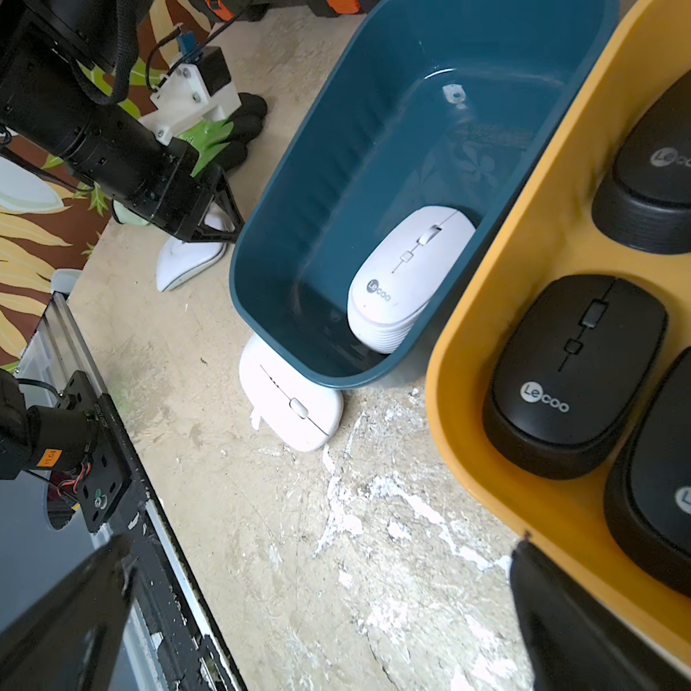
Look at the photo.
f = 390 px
<question>If a robot correctly reported which side of the matte white mouse at (297, 406) the glossy white mouse at (186, 257) is on, what did it report, right or left? Answer in JSON.</question>
<answer>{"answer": "left"}</answer>
<question>With sorted(objs, key=lambda o: -o.x), would the glossy white mouse at (186, 257) appear before or after a detection at the image's centre column? Answer in JSON.</question>
<answer>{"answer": "after"}</answer>
